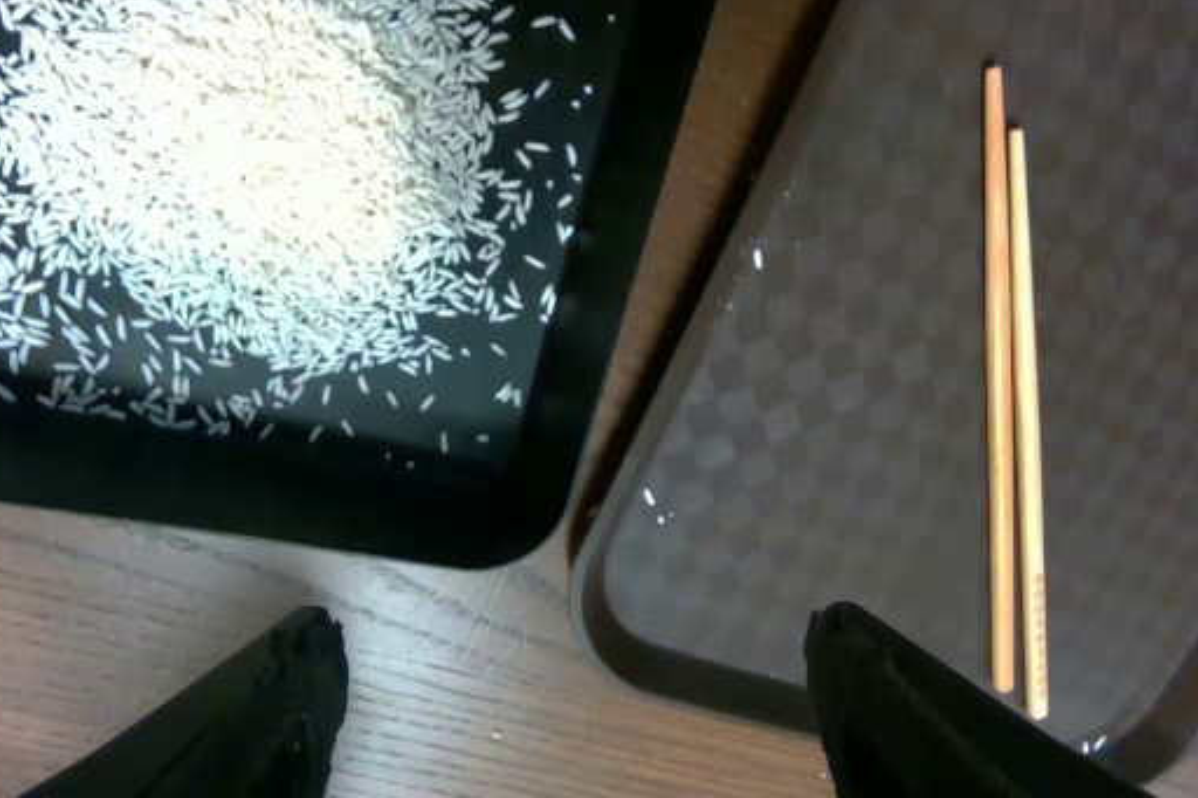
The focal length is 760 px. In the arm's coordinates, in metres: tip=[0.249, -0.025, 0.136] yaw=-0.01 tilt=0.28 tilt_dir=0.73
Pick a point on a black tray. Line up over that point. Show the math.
Black tray: pixel (380, 494)
Going straight down, the gripper lands at: (466, 366)
Error right in the image ≈ -0.028 m
Error up in the image ≈ -0.037 m
Image right, in the arm's axes = (cos(yaw), sin(yaw)) = (cos(-0.01), sin(-0.01)) = (1.000, -0.010)
Image up, in the arm's axes = (-sin(yaw), cos(yaw)) = (0.010, 1.000)
Move = error right × image right + error up × image up = -0.028 × (1.000, -0.010) + (-0.037) × (0.010, 1.000) = (-0.028, -0.037) m
Goal = tip + move = (0.249, -0.025) + (-0.028, -0.037) = (0.221, -0.062) m
Distance to move = √((-0.028)² + (-0.037)²) = 0.046 m
Already lined up (within 0.02 m)? 0.046 ≥ 0.02, so no
